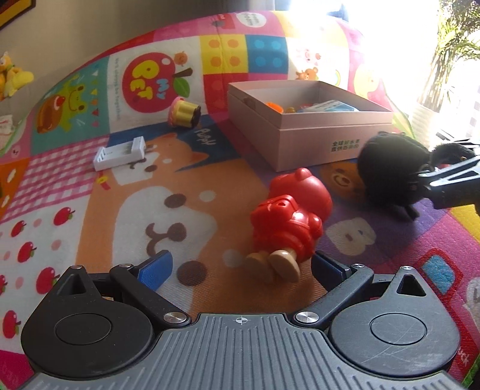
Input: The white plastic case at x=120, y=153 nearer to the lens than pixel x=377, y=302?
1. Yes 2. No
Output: 2
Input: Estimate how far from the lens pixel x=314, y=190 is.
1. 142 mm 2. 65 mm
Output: 1
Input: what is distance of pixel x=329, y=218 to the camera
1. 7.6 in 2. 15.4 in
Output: 1
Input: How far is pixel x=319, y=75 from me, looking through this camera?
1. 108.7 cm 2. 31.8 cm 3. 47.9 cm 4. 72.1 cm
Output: 3
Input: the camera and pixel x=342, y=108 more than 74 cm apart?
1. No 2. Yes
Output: 1
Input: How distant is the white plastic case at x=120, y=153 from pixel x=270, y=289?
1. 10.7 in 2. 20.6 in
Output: 1
